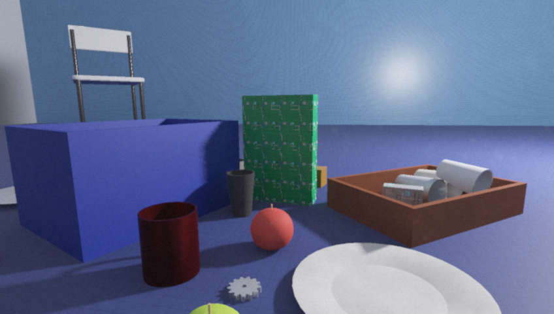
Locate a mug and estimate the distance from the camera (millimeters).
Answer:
(169, 243), 428 millimeters

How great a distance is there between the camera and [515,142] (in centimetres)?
202.8

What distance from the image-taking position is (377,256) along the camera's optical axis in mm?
501

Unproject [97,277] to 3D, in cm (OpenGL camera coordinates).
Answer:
(-27.8, -18.5, -46.5)

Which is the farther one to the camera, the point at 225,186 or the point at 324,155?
the point at 324,155

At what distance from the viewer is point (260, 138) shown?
799 millimetres

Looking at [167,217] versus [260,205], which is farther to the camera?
[260,205]

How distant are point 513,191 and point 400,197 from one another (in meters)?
0.27

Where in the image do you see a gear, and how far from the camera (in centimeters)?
(244, 289), 41.7 centimeters

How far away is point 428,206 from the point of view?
1.816 feet

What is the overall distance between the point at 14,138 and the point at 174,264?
46.2 cm

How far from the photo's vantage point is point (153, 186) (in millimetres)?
603

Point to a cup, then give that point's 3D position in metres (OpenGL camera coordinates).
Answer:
[464, 176], at (0.422, -0.043, -0.677)

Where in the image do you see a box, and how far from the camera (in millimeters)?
(281, 146), 782 millimeters

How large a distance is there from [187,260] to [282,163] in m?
0.40

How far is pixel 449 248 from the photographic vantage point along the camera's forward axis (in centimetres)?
54.9

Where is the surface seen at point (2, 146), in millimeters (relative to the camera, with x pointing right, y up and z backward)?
(-1850, 73, -2031)

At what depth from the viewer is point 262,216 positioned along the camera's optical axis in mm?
530

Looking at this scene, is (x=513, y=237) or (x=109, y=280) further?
(x=513, y=237)

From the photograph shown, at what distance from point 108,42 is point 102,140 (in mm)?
2286

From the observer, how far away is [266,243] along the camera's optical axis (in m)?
0.52
